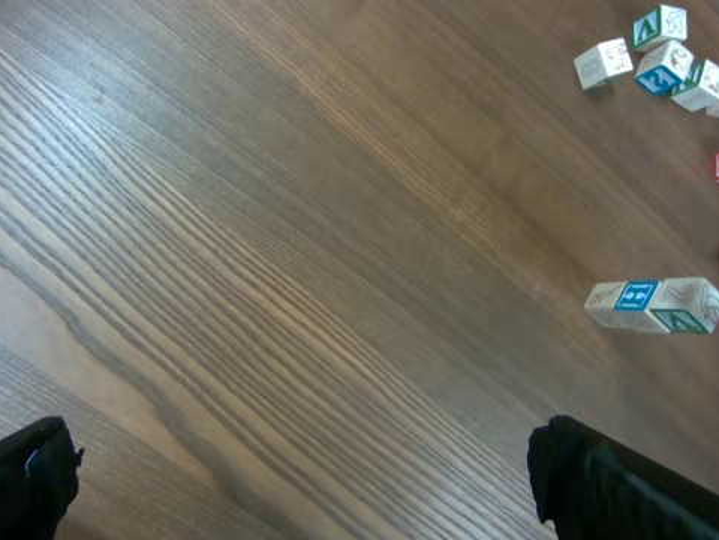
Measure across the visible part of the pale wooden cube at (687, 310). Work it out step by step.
Actual size ≈ 4.0 cm
Opposite edges: (687, 278), (687, 332)
Size in pixels = 332 − 278 = 54 px
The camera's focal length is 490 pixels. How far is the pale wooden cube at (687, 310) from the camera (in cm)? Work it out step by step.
Depth = focal length × actual size / size in pixels = 490 × 4.0 / 54 = 36.3 cm
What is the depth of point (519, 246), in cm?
41.7
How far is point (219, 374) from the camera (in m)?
0.34
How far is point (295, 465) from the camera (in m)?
0.35
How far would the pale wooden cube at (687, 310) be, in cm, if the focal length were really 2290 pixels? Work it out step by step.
Depth = focal length × actual size / size in pixels = 2290 × 4.0 / 54 = 169.6 cm
